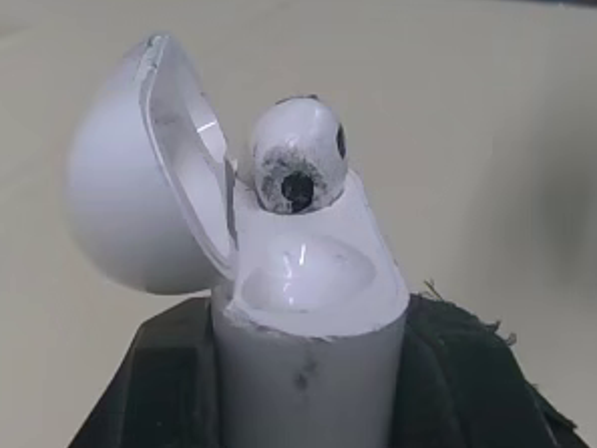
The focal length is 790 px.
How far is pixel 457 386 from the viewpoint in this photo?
71 mm

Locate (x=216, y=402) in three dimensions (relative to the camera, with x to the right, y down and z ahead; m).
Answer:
(-0.008, 0.017, 0.076)

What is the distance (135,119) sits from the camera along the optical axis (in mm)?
77

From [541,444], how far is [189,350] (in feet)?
0.106

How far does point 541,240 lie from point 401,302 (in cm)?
24.3

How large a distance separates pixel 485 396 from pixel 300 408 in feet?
0.058

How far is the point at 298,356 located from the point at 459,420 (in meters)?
0.016

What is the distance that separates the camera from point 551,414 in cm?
7.1

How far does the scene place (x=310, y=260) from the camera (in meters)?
0.080

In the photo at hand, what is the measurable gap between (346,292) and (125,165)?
0.025m

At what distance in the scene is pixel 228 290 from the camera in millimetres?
79

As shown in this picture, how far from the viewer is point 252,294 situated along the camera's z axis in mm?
77

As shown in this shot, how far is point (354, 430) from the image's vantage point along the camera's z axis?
0.080 m

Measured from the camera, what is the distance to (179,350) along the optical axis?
0.075 metres

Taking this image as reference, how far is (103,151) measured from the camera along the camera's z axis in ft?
0.253

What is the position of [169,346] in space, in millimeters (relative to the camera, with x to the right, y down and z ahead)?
(-13, 12, 76)

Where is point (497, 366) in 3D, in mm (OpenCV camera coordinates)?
(18, 13, 74)
